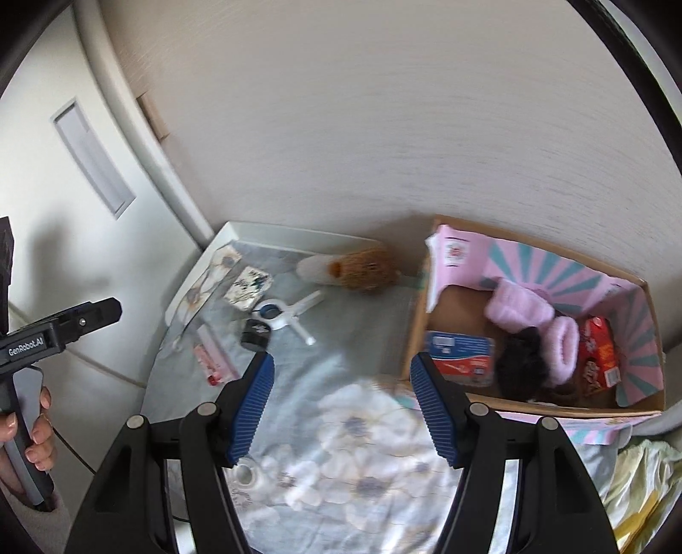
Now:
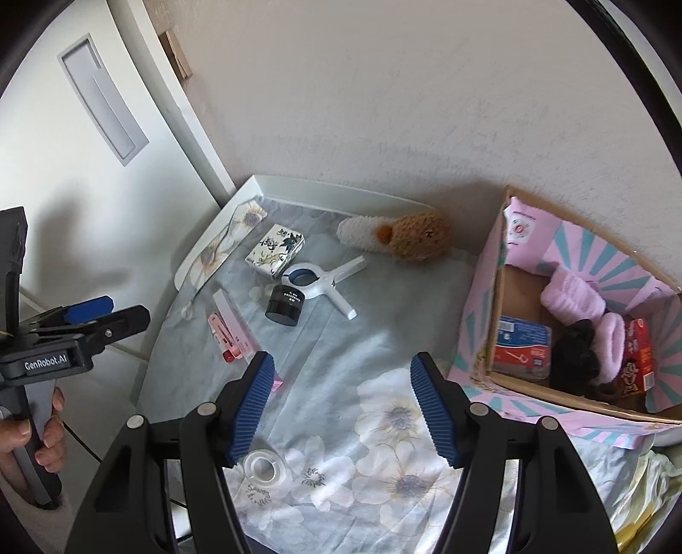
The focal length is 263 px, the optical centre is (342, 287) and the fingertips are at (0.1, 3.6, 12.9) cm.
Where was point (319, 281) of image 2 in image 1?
[283, 314]
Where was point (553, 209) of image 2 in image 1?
[484, 229]
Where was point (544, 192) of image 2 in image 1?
[474, 215]
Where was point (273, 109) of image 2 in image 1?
[237, 166]
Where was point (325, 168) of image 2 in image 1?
[285, 214]
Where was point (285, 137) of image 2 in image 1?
[250, 189]
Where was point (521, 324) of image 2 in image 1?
[461, 338]
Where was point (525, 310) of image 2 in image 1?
[468, 325]
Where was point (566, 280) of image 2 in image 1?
[508, 293]
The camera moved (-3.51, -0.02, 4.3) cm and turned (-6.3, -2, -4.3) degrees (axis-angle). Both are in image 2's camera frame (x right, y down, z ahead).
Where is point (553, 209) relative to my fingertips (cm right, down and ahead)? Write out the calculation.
In image 1: (484, 229)
Lens distortion: too large to triangulate
Depth ≈ 17.4 cm
Right of the camera ≈ 19.4 cm
Down from the camera ≈ -7.2 cm
Offset = (right, down, depth) - fingertips = (19.4, -7.2, 17.4) - (0.1, 3.6, 12.9) = (19.3, -10.8, 4.5) cm
Is that point where the fingertips would close? no
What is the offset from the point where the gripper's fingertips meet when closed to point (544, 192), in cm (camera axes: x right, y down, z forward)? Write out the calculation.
In image 1: (474, 215)
Lens distortion: too large to triangulate
Depth ≈ 17.5 cm
Right of the camera ≈ 18.6 cm
Down from the camera ≈ -8.8 cm
Offset = (right, down, depth) - fingertips = (18.6, -8.8, 17.5) - (0.1, 3.6, 12.9) = (18.5, -12.4, 4.6) cm
Is that point where the fingertips would close? no
